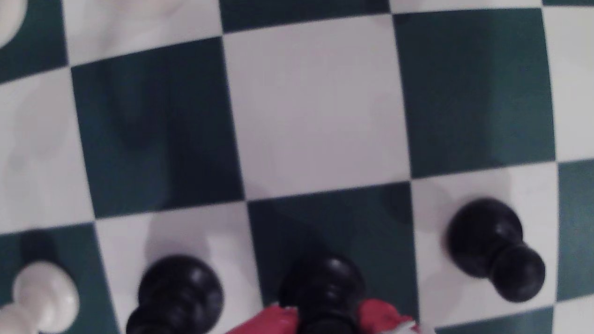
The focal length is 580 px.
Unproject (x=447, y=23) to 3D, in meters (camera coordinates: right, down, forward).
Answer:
(0.033, -0.032, 0.121)

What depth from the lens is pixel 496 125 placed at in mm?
124

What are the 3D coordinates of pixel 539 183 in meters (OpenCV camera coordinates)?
(0.057, 0.003, 0.126)

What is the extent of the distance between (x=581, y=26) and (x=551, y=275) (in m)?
0.06

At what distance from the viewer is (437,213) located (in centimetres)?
12.8

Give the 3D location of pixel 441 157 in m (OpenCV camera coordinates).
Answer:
(0.032, -0.002, 0.126)

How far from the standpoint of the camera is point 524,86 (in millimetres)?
122

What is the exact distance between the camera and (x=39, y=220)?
129 millimetres

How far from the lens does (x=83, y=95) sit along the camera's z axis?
124 mm

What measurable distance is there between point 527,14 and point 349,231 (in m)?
0.07

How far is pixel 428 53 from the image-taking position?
0.12m

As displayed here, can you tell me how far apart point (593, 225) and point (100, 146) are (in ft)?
0.40

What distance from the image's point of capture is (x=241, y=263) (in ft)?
0.43

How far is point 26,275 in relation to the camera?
12.5 cm

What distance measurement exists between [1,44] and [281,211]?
8.0 centimetres

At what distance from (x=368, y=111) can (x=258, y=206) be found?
3.2 centimetres

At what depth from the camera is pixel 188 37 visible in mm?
122

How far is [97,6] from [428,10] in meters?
0.07
